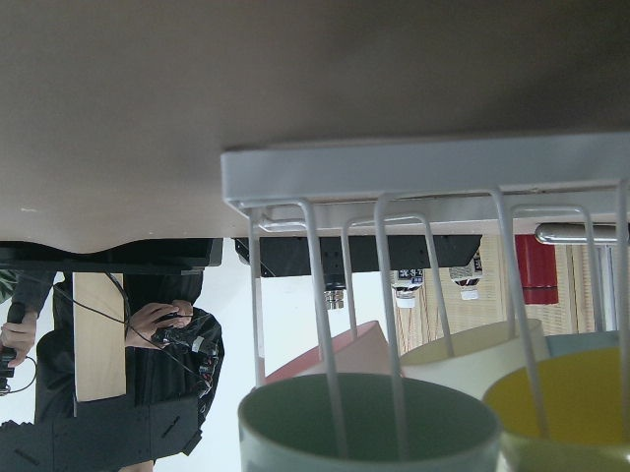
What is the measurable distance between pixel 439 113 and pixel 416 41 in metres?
0.040

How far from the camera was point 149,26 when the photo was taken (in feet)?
0.216

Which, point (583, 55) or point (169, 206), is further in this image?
point (169, 206)

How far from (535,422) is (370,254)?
44.3cm

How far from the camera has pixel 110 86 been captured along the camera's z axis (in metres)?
0.086

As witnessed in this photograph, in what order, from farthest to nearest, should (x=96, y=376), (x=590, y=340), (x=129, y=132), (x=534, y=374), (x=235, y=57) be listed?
(x=96, y=376) > (x=590, y=340) > (x=534, y=374) > (x=129, y=132) > (x=235, y=57)

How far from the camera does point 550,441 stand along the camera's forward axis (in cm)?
12.0

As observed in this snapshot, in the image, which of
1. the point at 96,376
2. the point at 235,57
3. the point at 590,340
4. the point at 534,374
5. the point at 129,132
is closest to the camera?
the point at 235,57

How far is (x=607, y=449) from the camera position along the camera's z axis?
11.0cm

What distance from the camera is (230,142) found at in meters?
0.128

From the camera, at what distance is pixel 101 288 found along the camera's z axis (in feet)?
3.190

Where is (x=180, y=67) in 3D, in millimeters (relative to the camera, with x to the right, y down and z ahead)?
(-24, -30, 80)

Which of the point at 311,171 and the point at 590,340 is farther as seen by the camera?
the point at 590,340

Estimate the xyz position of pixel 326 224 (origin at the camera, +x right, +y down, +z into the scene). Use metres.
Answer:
(0.006, -0.008, 0.260)

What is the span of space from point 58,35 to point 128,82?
0.018 m

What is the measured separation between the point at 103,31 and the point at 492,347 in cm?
19.2

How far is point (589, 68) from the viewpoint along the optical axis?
0.089 meters

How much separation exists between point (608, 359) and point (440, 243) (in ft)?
1.633

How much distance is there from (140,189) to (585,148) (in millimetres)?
161

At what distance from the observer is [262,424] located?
15.0 centimetres

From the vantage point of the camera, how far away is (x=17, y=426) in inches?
35.27

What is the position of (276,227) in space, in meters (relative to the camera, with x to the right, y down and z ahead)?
(-0.022, -0.006, 0.253)

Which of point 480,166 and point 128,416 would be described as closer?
point 480,166
